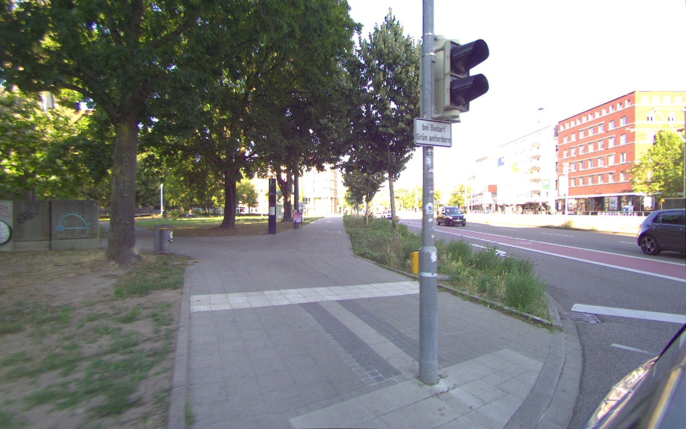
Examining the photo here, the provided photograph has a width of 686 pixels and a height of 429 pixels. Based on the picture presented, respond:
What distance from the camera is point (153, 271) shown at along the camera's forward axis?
24.1ft

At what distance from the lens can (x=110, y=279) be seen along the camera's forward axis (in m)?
6.51

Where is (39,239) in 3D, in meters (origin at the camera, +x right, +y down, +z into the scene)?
(-8.52, 0.81, 10.13)

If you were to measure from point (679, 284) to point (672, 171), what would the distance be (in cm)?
5058

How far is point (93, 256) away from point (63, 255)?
127cm

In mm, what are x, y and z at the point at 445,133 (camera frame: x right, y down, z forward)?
(937, -647, 3097)

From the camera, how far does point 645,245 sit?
11644 millimetres

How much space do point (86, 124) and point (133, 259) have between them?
7705mm

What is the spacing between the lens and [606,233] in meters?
18.6

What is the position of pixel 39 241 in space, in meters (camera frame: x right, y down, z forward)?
(-8.53, 0.85, 10.13)

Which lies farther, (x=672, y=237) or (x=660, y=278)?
(x=672, y=237)

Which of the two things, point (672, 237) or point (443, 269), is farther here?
point (672, 237)

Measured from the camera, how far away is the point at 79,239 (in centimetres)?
1061

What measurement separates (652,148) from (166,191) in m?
74.0

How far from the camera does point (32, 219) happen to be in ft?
32.9

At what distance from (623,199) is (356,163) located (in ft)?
230

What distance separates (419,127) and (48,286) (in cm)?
640

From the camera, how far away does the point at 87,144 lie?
12.6 meters

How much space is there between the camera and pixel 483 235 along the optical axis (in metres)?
19.6

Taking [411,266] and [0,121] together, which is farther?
[0,121]

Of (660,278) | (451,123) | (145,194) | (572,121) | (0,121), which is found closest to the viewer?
(451,123)

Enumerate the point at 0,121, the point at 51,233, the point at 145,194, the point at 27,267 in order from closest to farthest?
the point at 27,267 < the point at 51,233 < the point at 0,121 < the point at 145,194

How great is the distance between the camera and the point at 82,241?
10.7 meters
